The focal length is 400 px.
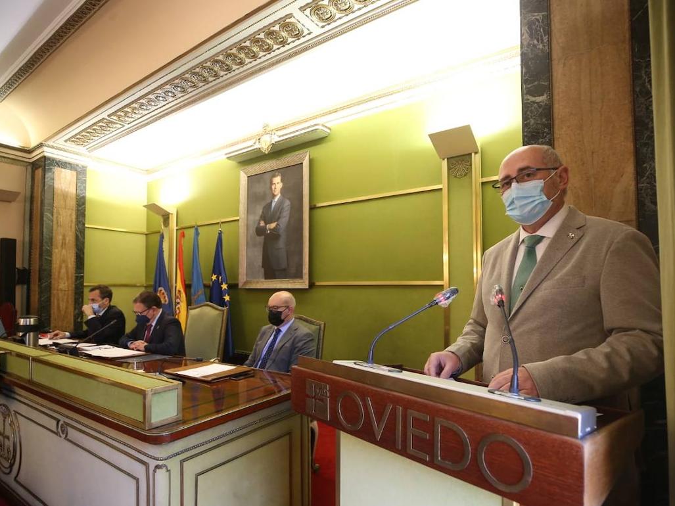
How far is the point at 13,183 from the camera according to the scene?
5940 millimetres

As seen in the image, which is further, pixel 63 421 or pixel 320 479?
pixel 320 479

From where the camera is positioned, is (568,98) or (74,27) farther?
(74,27)

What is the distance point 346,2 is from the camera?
2.99m

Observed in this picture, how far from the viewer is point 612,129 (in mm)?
1456

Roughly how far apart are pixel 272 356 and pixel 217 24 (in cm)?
274

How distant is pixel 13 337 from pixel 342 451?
4.55 m

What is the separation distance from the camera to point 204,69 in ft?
12.8

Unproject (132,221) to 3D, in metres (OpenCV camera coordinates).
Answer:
(-3.33, -0.52, 6.62)

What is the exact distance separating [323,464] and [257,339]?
3.58 feet

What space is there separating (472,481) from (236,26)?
11.6 feet

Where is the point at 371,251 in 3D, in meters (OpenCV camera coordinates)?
(0.35, -0.02, 4.11)

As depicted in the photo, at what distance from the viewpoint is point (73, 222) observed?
5923 millimetres

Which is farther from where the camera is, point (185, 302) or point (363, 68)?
point (185, 302)

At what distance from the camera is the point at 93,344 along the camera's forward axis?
11.7ft

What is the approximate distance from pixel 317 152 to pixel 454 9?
2.03m

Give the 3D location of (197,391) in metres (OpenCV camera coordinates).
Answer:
(-0.68, 0.68, 1.97)

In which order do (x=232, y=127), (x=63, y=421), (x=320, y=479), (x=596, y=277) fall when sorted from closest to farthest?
(x=596, y=277) → (x=63, y=421) → (x=320, y=479) → (x=232, y=127)

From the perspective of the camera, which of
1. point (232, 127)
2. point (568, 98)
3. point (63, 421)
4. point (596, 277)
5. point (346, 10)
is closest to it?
point (596, 277)

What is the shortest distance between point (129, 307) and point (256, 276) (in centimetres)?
279

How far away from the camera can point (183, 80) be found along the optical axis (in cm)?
410

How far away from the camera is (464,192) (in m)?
3.40

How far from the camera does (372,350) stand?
1.15 metres
